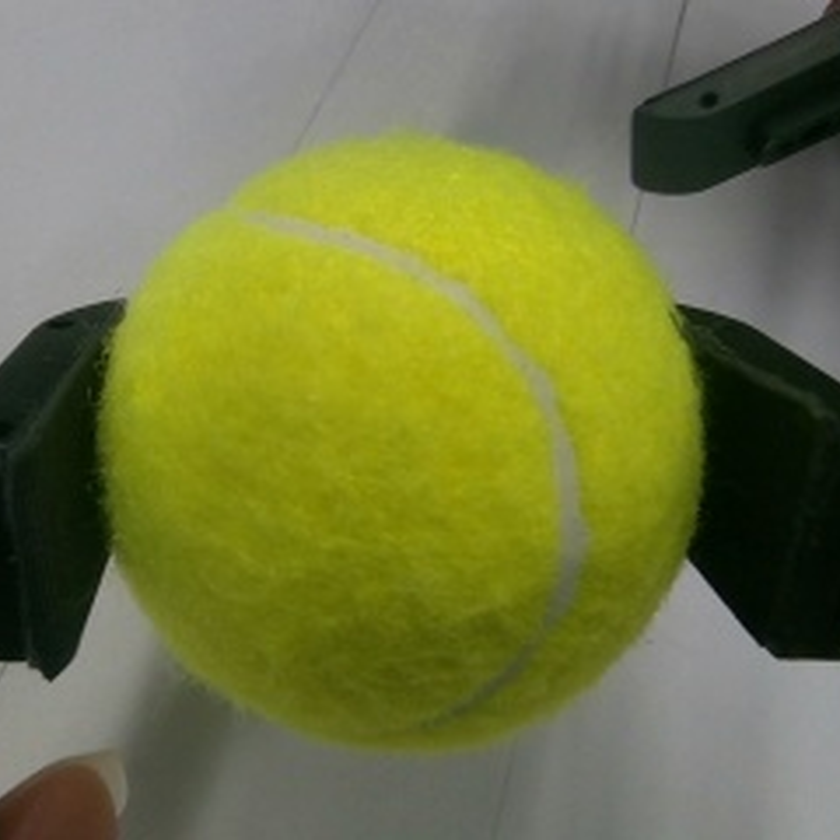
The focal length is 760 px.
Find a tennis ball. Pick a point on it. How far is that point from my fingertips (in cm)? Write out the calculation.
Where the fingertips would meet: at (369, 387), depth ≈ 10.8 cm
Tennis ball: at (400, 425), depth ≈ 6.3 cm
Forward = object depth − fingertip depth = 6.3 − 10.8 = -4.5 cm
Right of the fingertips ≈ 0.1 cm
Down from the fingertips ≈ 0.5 cm
Distance = √(forward² + right² + down²) = √((-4.5)² + 0.1² + 0.5²) = 4.5 cm
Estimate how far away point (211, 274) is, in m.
0.07
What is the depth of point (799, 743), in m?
0.16
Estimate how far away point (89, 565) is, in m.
0.09
